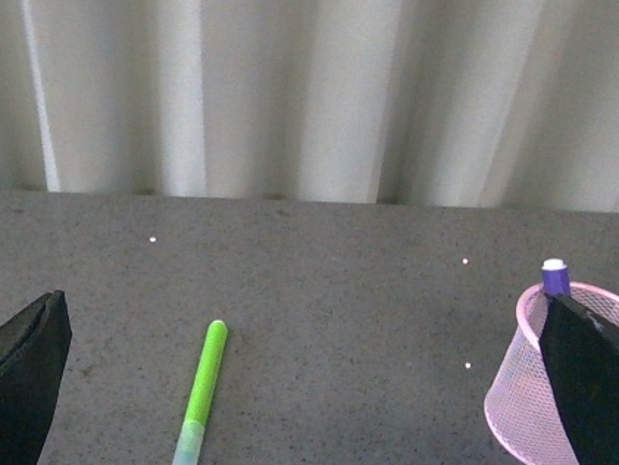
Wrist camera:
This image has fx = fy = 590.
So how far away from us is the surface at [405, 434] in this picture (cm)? 42.2 centimetres
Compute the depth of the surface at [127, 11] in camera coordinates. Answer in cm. 54.1 centimetres
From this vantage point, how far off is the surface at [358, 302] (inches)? 20.9 inches
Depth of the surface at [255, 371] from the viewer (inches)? 17.8 inches
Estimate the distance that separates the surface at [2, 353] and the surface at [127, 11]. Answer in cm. 53.5 centimetres
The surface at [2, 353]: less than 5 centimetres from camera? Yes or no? no
